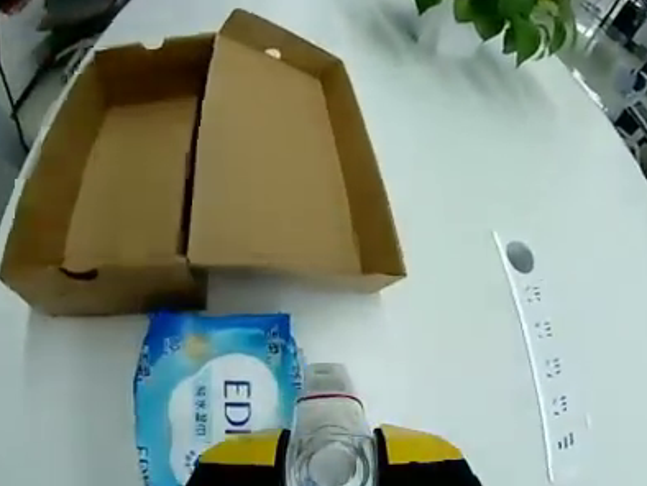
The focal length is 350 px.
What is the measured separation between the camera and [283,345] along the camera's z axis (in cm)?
22.8

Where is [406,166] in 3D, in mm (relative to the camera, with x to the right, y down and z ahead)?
(94, -89, 384)

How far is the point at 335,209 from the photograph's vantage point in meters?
0.311

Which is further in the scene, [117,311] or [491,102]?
[491,102]

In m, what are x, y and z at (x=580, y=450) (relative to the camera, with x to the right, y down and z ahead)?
(0.276, 0.214, 0.241)

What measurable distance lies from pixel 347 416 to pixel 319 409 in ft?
0.036

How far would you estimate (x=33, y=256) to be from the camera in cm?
21.2

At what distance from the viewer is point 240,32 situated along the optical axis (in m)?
0.339

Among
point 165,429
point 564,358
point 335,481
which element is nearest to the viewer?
point 335,481

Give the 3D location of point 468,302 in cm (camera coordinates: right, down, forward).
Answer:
(14.0, 5.6, 30.8)

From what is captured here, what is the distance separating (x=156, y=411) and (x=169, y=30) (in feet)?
1.990

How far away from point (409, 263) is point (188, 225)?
21.0cm

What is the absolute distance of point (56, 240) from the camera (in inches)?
9.96

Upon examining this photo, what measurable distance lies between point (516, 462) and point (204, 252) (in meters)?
0.318

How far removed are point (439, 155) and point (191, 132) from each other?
29.6cm

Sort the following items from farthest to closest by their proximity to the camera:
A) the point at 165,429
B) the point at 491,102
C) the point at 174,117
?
the point at 491,102
the point at 174,117
the point at 165,429

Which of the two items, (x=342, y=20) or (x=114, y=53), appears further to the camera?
(x=342, y=20)

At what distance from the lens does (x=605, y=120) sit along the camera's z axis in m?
0.637

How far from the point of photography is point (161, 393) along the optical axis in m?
0.197

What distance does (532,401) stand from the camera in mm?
266

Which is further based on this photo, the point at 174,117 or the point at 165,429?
the point at 174,117

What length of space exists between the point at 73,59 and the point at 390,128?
7.341ft

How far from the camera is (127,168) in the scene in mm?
324
